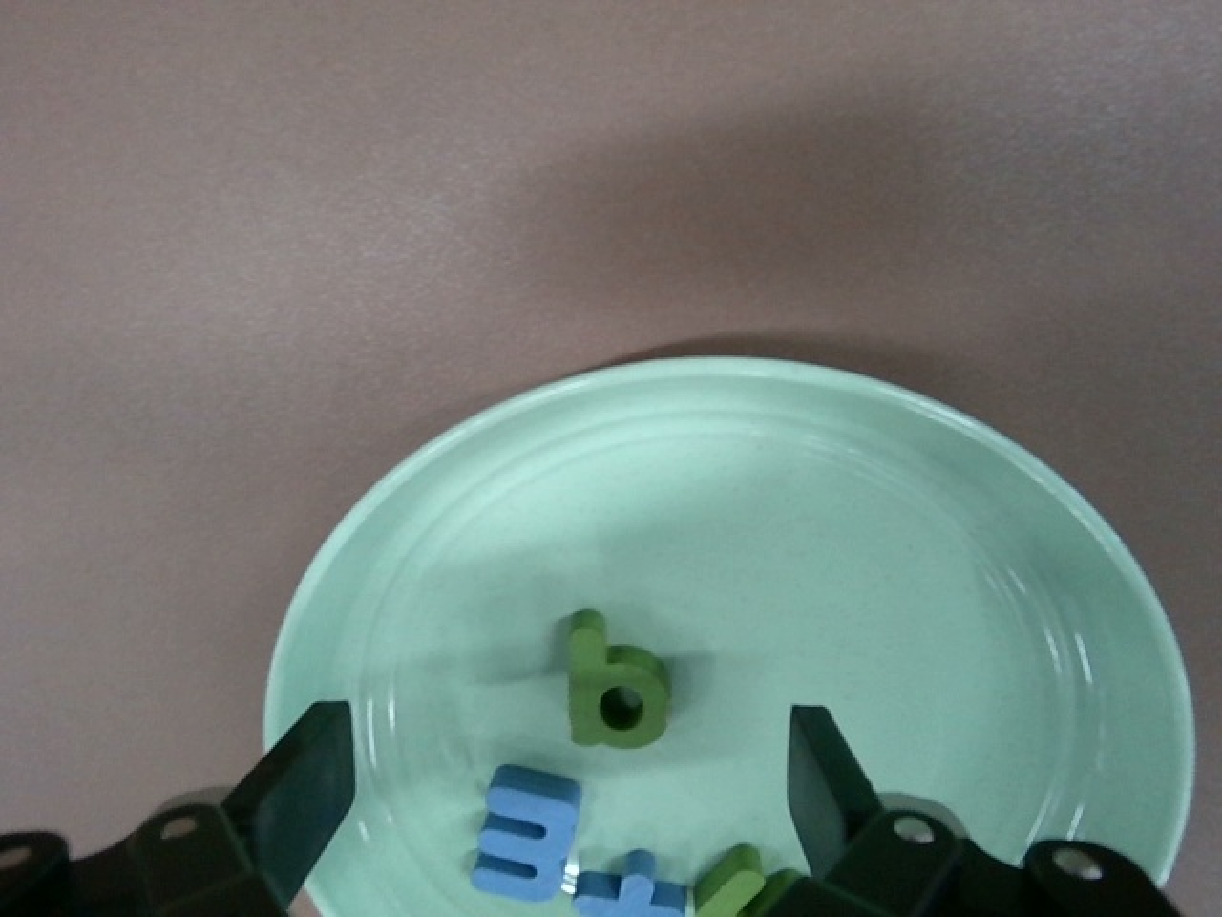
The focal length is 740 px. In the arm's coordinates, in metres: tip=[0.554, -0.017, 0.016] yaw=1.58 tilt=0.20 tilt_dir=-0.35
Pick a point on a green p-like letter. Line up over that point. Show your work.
Green p-like letter: pixel (617, 682)
Going straight down, the gripper lands at: (576, 718)
Offset right in the image: about 0.009 m
Offset up in the image: about 0.009 m
Image right, in the arm's axes = (cos(yaw), sin(yaw)) = (cos(1.58), sin(1.58)) = (-0.009, 1.000)
Image up, in the arm's axes = (-sin(yaw), cos(yaw)) = (-1.000, -0.009)
Move = offset right * image right + offset up * image up = 0.009 * (-0.009, 1.000) + 0.009 * (-1.000, -0.009) = (-0.009, 0.009) m
Target = tip + move = (0.554, -0.017) + (-0.009, 0.009) = (0.545, -0.008) m
Length of the move = sqrt((-0.009)^2 + 0.009^2) = 0.013 m
Lined up already (within 0.02 m)? 0.013 < 0.02, so yes
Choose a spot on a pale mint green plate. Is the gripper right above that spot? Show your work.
Pale mint green plate: pixel (808, 533)
Going straight down, the gripper lands at: (576, 718)
Offset right in the image: about 0.052 m
Offset up in the image: about 0.044 m
Image right, in the arm's axes = (cos(yaw), sin(yaw)) = (cos(1.58), sin(1.58)) = (-0.009, 1.000)
Image up, in the arm's axes = (-sin(yaw), cos(yaw)) = (-1.000, -0.009)
Move = offset right * image right + offset up * image up = 0.052 * (-0.009, 1.000) + 0.044 * (-1.000, -0.009) = (-0.044, 0.052) m
Target = tip + move = (0.554, -0.017) + (-0.044, 0.052) = (0.510, 0.035) m
Length of the move = sqrt((-0.044)^2 + 0.052^2) = 0.068 m
Lined up (within 0.02 m)? 0.068 >= 0.02, so no
